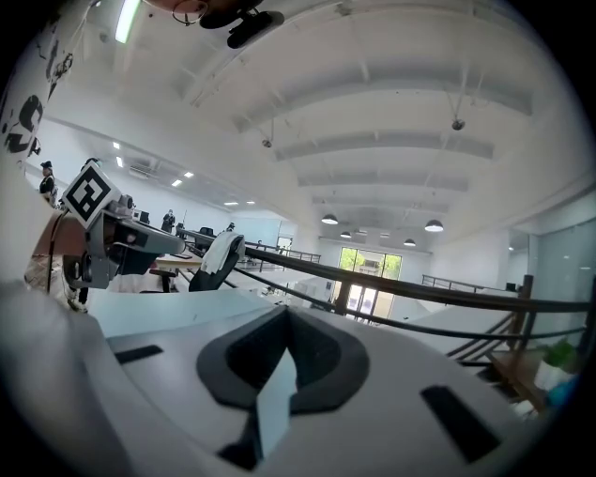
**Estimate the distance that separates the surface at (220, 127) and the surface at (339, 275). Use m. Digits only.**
3.74

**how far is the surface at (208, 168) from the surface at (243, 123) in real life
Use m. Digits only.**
1.39

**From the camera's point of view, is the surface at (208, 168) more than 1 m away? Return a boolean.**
True

